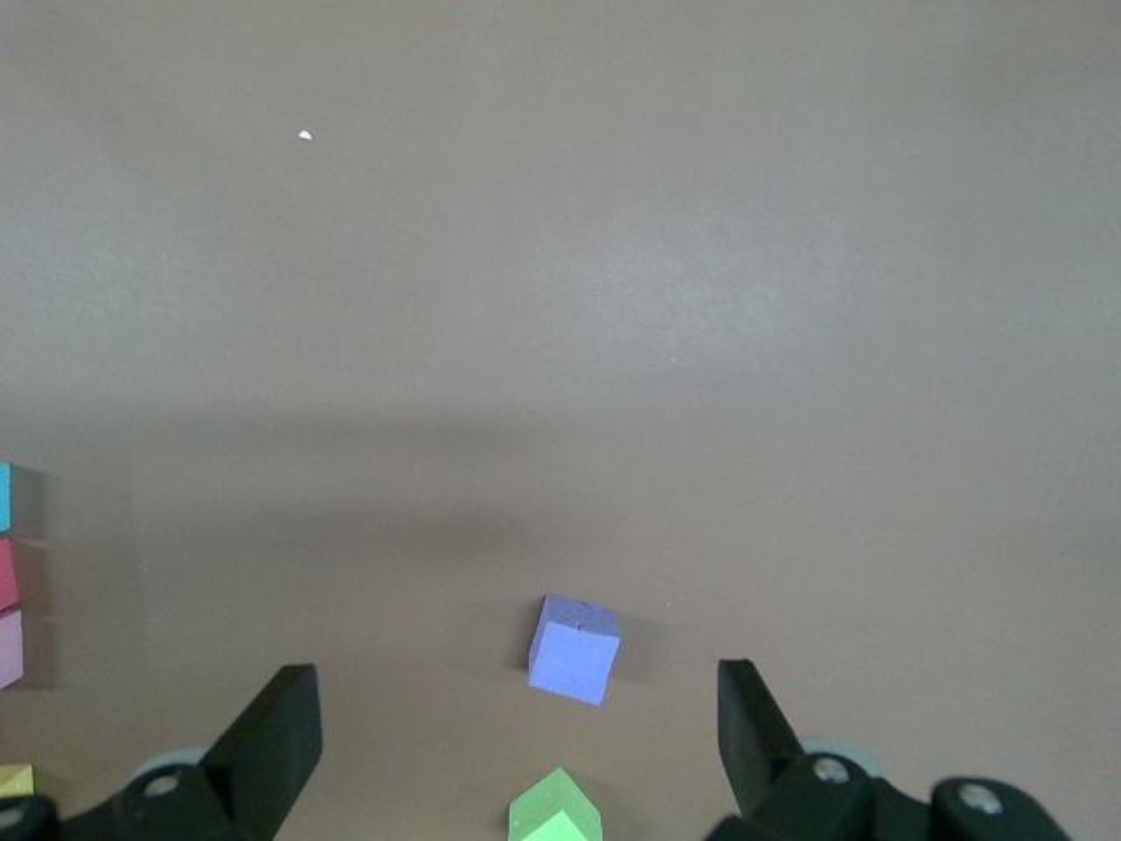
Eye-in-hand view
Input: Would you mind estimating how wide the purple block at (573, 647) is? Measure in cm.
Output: 6.5 cm.
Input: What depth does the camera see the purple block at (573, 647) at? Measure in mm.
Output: 545 mm.
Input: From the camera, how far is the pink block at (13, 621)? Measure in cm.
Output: 59.5 cm.
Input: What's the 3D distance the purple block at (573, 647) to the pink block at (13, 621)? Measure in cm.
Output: 49.8 cm.
